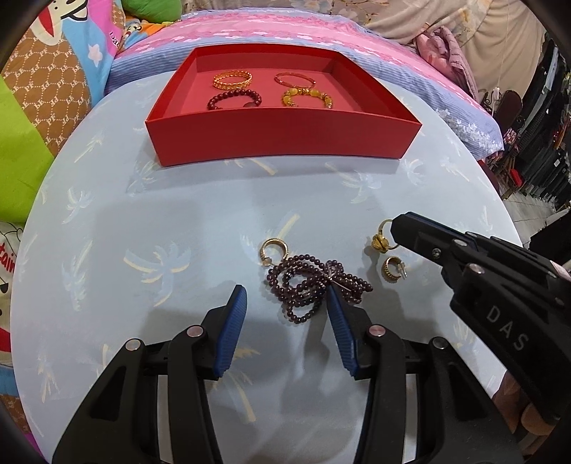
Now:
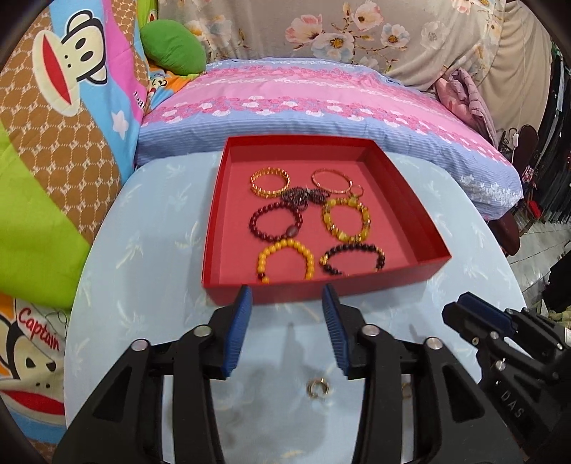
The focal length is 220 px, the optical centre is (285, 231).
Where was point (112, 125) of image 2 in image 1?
[87, 54]
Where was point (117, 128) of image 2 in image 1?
[92, 56]
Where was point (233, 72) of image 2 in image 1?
[208, 18]
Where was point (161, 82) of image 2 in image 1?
[136, 27]
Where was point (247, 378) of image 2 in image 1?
[184, 236]
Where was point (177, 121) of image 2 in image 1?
[149, 50]
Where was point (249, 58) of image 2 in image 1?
[226, 8]
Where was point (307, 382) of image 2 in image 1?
[258, 240]
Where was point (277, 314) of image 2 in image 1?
[226, 168]
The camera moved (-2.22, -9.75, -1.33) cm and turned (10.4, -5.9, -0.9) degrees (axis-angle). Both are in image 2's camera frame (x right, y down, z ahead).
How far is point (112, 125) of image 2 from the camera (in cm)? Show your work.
Same point in image 1: (87, 54)
Lens distortion: too large to triangulate
Depth ~ 26.0 cm
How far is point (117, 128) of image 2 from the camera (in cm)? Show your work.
Same point in image 1: (92, 56)
Lens distortion: too large to triangulate
Depth ~ 27.7 cm
